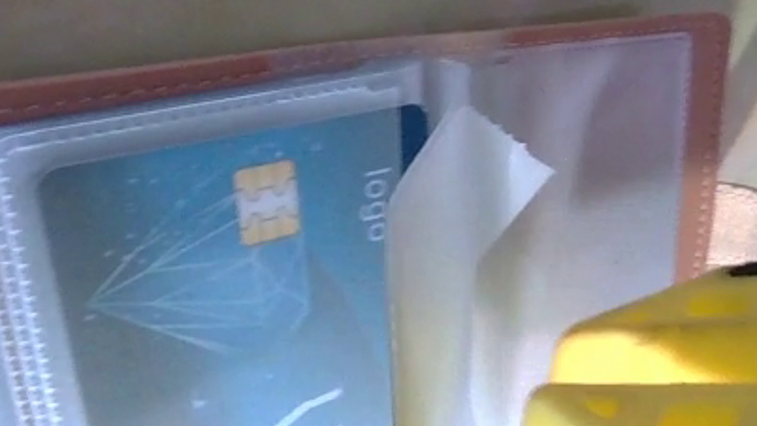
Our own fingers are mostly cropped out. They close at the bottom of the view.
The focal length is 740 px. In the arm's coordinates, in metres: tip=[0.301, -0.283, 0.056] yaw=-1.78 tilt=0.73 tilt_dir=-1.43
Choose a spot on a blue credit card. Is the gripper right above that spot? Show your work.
Blue credit card: pixel (230, 281)
Going straight down, the gripper lands at: (366, 336)
Gap right in the picture ≈ -0.020 m
Gap up in the picture ≈ 0.014 m
Picture right, in the arm's axes = (cos(yaw), sin(yaw)) = (cos(-1.78), sin(-1.78)) = (-0.208, -0.978)
Picture up, in the arm's axes = (-sin(yaw), cos(yaw)) = (0.978, -0.208)
Move = gap right × picture right + gap up × picture up = -0.020 × (-0.208, -0.978) + 0.014 × (0.978, -0.208) = (0.018, 0.017) m
Target = tip + move = (0.301, -0.283) + (0.018, 0.017) = (0.319, -0.266) m
Length of the move = √(0.018² + 0.017²) = 0.025 m
Lined up (within 0.02 m)? 0.025 ≥ 0.02, so no
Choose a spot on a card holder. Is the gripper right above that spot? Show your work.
Card holder: pixel (699, 114)
Going straight down, the gripper lands at: (366, 336)
Gap right in the picture ≈ 0.087 m
Gap up in the picture ≈ 0.026 m
Picture right, in the arm's axes = (cos(yaw), sin(yaw)) = (cos(-1.78), sin(-1.78)) = (-0.208, -0.978)
Picture up, in the arm's axes = (-sin(yaw), cos(yaw)) = (0.978, -0.208)
Move = gap right × picture right + gap up × picture up = 0.087 × (-0.208, -0.978) + 0.026 × (0.978, -0.208) = (0.007, -0.090) m
Target = tip + move = (0.301, -0.283) + (0.007, -0.090) = (0.308, -0.373) m
Length of the move = √(0.007² + (-0.090)²) = 0.090 m
Lined up (within 0.02 m)? 0.090 ≥ 0.02, so no
